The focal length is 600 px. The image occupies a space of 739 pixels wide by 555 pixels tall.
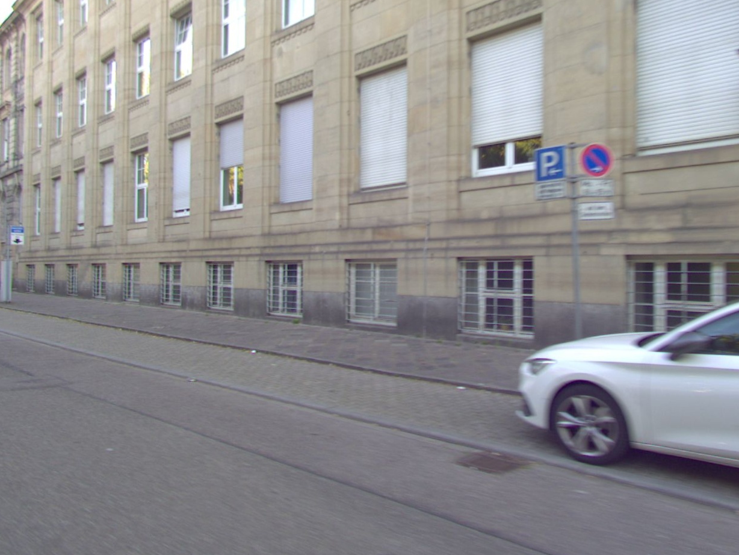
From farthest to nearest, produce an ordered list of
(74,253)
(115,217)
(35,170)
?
(35,170)
(74,253)
(115,217)

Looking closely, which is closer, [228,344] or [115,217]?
[228,344]

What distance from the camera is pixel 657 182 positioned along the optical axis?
8740mm

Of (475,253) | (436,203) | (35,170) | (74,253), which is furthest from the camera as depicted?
(35,170)

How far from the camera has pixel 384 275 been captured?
43.8 feet

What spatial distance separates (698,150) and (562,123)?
2.24 metres

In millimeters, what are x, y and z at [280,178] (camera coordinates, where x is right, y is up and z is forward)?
(-2378, 2623, 16326)

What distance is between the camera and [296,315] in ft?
50.2

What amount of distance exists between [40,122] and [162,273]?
18.2m

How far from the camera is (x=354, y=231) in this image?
1355cm

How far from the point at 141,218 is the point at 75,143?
289 inches

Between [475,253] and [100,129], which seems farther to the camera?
[100,129]

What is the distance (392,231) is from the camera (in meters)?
12.6

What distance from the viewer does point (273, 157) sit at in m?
16.3

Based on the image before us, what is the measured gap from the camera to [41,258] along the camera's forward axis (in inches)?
1229

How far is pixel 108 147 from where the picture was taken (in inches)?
991

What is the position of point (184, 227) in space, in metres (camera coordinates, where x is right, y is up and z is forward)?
(-6.04, 1.61, 20.05)

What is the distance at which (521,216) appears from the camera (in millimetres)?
10465

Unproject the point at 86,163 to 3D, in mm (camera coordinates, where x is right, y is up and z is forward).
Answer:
(-12209, 4811, 26560)

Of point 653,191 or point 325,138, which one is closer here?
point 653,191

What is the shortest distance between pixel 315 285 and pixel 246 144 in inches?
198

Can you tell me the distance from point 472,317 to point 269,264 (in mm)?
6563

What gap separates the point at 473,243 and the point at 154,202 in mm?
14202
